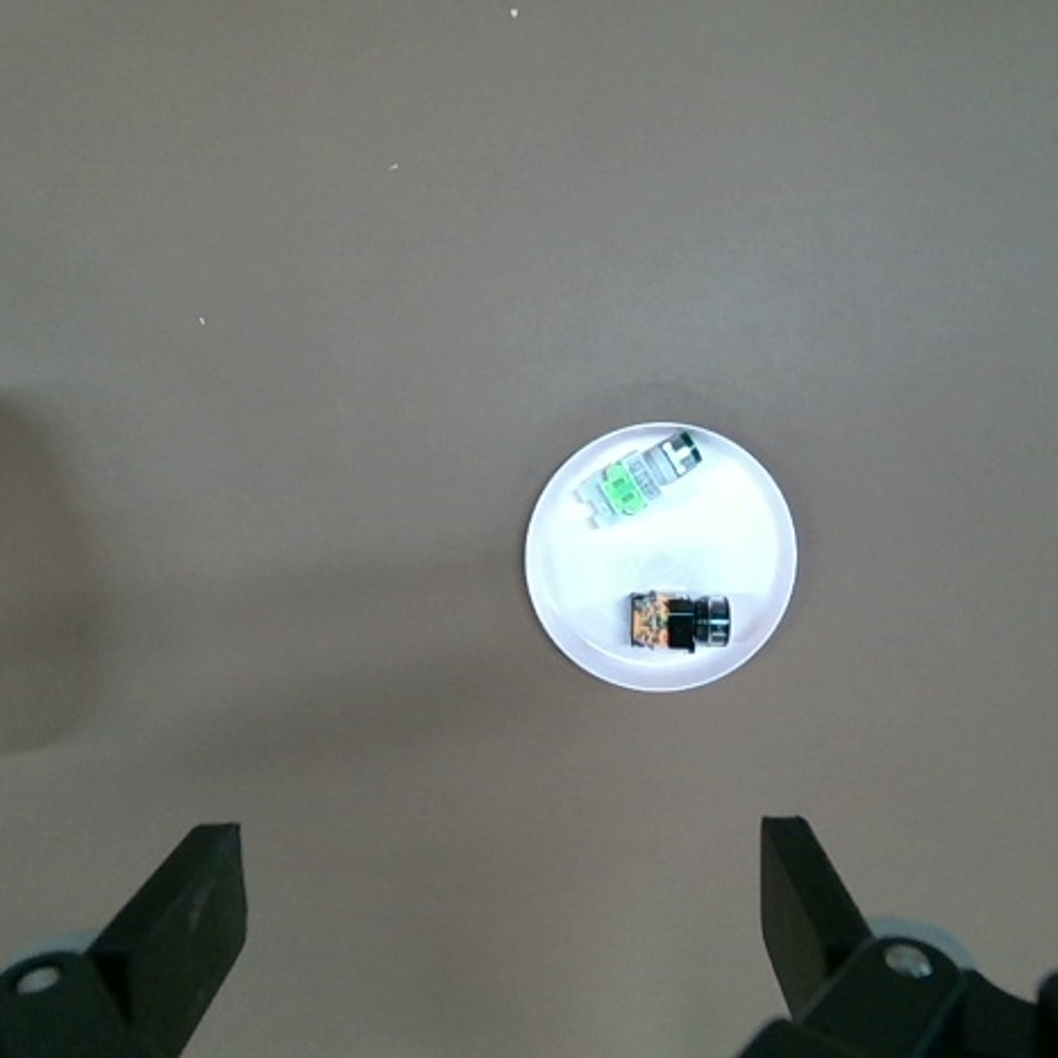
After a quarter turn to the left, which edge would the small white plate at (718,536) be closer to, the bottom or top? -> Top.
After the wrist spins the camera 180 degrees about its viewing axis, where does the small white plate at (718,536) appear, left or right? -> Left.
